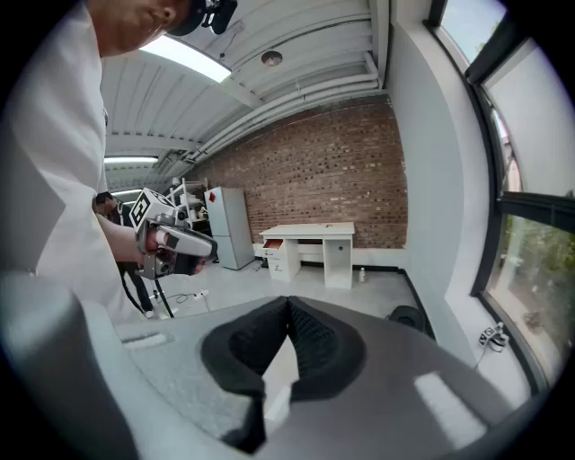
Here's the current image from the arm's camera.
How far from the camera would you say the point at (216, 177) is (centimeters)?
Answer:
approximately 301.6 cm
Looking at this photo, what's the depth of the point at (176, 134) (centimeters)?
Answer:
approximately 206.7 cm
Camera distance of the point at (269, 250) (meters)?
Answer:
approximately 1.869 m
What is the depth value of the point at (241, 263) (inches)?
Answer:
approximately 98.4 in
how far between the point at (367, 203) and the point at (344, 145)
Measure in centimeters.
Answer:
approximately 86.2 cm
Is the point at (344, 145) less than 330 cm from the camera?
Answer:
yep
